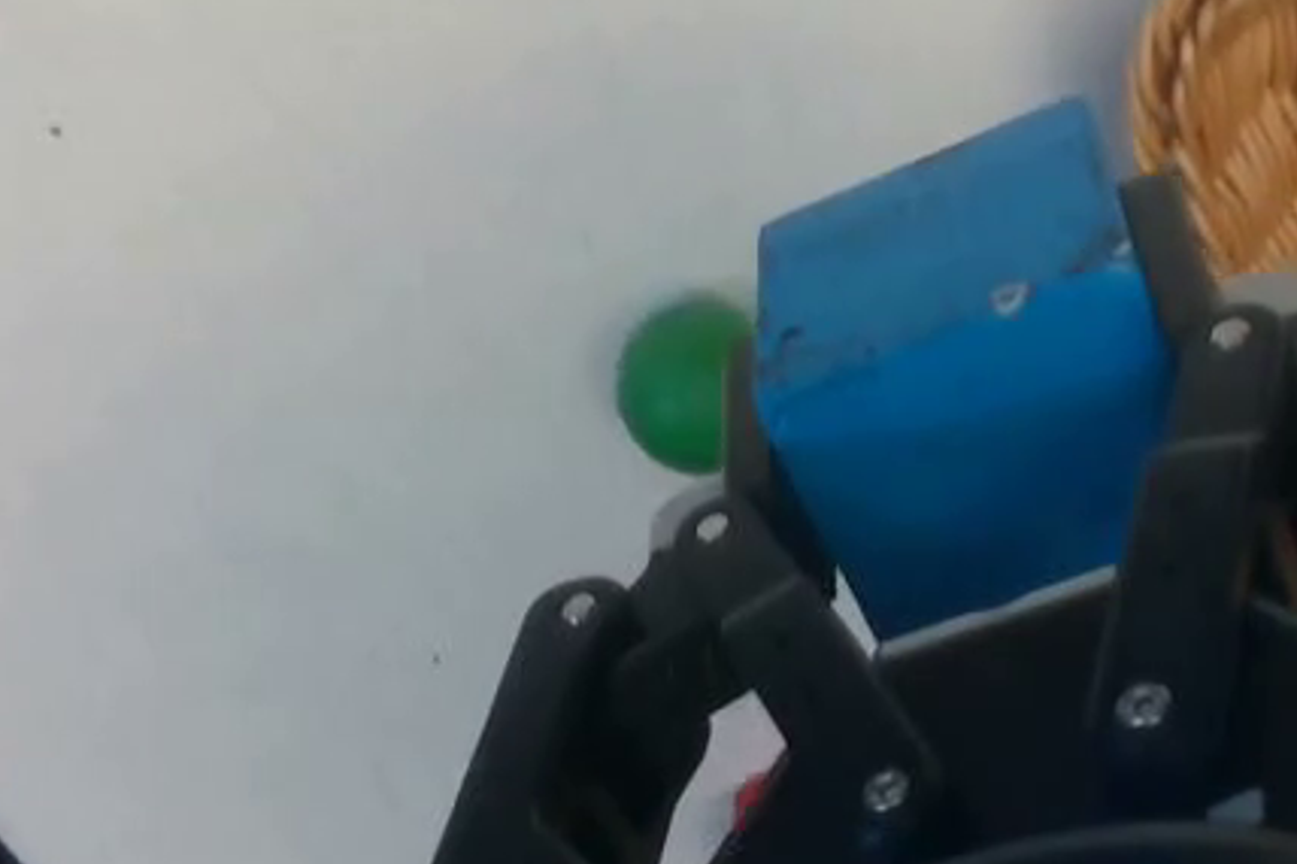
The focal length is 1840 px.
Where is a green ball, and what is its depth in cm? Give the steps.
Location: (674, 359)
Opposite edges: (658, 463), (696, 295)
Apparent span = √((696 − 658)² + (463 − 295)²) = 172 px
True span ≈ 4.3 cm
Depth = focal length × true span / apparent span = 1840 × 4.3 / 172 = 46.0 cm
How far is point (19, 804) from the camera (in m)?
0.616
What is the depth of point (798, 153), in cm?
44.4
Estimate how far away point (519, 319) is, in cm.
47.9
